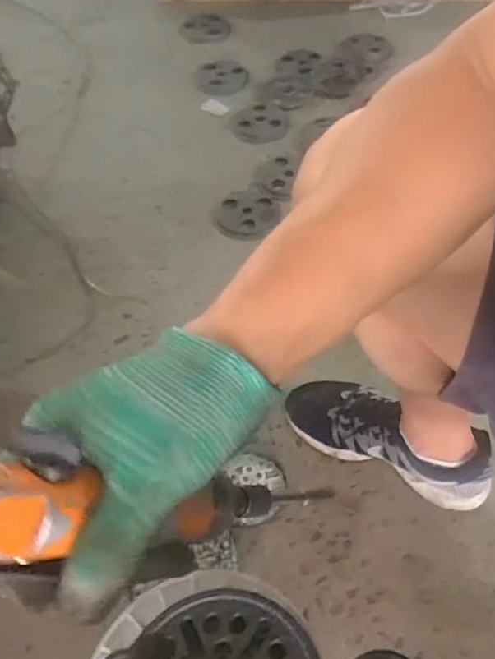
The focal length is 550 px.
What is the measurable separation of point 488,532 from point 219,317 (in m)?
0.601

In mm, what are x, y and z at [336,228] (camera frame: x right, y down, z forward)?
(47, -51, 282)

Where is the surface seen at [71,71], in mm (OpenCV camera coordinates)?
(-377, -564, 1285)

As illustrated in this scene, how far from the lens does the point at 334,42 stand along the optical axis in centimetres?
135.7

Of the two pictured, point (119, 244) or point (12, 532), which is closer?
point (12, 532)

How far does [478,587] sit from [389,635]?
5.02 inches

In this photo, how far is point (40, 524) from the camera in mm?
218

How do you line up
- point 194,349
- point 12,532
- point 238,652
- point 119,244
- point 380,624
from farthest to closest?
point 119,244, point 380,624, point 238,652, point 194,349, point 12,532

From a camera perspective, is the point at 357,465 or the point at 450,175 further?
the point at 357,465

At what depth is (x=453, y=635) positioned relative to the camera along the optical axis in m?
0.627

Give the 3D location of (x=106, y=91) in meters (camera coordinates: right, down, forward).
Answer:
(-0.300, -0.519, 1.269)

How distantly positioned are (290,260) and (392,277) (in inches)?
2.60

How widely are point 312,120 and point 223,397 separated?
1.020m

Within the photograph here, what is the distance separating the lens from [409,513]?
28.05 inches

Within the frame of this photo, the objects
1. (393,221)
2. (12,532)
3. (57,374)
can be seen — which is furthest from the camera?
(57,374)

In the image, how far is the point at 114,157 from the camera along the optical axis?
1.141 meters

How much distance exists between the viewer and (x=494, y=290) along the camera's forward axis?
38.4 cm

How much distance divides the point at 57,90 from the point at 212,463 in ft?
4.014

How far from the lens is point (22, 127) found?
1.180m

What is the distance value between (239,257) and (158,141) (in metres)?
0.356

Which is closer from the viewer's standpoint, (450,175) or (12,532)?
(12,532)

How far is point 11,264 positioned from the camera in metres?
1.015

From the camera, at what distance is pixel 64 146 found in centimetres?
115.1
